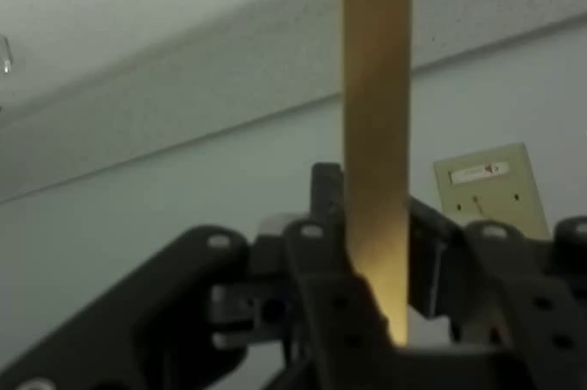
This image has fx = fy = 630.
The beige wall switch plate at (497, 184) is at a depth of 47.0 centimeters.
